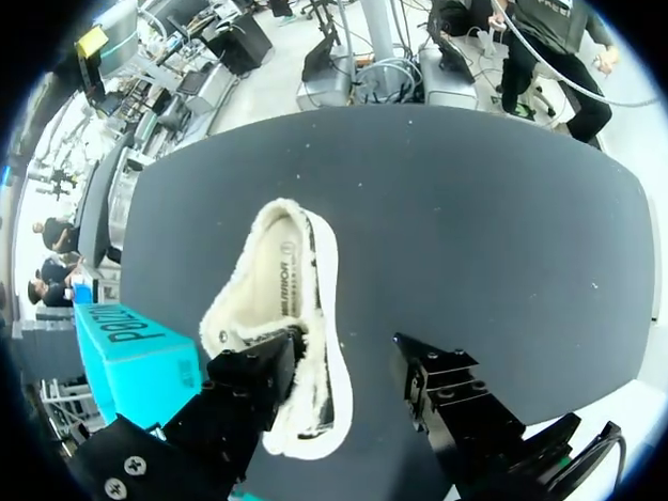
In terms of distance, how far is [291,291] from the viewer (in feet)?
0.671

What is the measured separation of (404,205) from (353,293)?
9.9cm

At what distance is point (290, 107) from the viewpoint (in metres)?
1.223

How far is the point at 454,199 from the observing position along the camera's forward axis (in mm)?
196

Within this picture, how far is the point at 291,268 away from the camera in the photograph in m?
0.208

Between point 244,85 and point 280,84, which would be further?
point 244,85

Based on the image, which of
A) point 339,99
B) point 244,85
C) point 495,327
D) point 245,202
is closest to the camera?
point 495,327

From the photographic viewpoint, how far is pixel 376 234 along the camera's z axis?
215 mm

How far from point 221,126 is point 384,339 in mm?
1863

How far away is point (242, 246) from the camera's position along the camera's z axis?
0.860ft

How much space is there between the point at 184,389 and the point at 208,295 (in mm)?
151

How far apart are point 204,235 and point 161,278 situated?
14.4cm

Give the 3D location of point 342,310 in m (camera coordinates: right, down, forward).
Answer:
(0.008, 0.058, 0.215)

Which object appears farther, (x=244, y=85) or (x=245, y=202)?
(x=244, y=85)

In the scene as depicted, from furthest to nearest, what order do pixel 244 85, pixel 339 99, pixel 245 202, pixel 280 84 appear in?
pixel 244 85 → pixel 280 84 → pixel 339 99 → pixel 245 202

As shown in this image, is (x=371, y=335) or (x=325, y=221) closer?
(x=371, y=335)

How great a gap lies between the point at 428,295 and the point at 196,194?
35.8cm

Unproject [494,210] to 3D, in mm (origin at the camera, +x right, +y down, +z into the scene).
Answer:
(159, -41, 182)

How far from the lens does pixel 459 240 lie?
190mm

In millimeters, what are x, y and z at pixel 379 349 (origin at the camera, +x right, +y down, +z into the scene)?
(44, 95, 199)

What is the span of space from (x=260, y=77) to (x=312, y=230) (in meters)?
1.974

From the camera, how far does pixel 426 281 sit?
0.195 metres

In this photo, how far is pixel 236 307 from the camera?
0.549 ft
